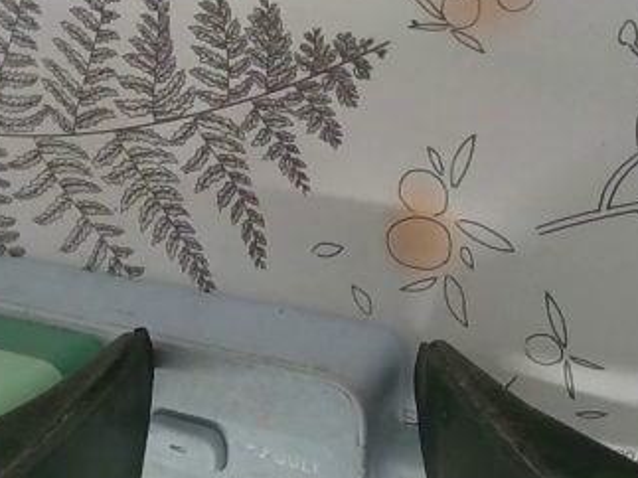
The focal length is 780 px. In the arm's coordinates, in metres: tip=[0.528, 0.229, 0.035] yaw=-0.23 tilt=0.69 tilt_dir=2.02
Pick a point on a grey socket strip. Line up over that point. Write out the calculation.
Grey socket strip: pixel (281, 445)
Going straight down, the gripper lands at: (283, 353)
Offset right in the image ≈ 0.005 m
Offset up in the image ≈ -0.014 m
Image right, in the arm's axes = (cos(yaw), sin(yaw)) = (cos(-0.23), sin(-0.23)) = (0.974, -0.228)
Image up, in the arm's axes = (-sin(yaw), cos(yaw)) = (0.228, 0.974)
Move = offset right × image right + offset up × image up = 0.005 × (0.974, -0.228) + (-0.014) × (0.228, 0.974) = (0.002, -0.015) m
New position = tip + move = (0.528, 0.229) + (0.002, -0.015) = (0.530, 0.214) m
Length of the move = √(0.002² + (-0.015)²) = 0.015 m
Lined up to begin with (within 0.02 m)? 0.015 < 0.02, so yes
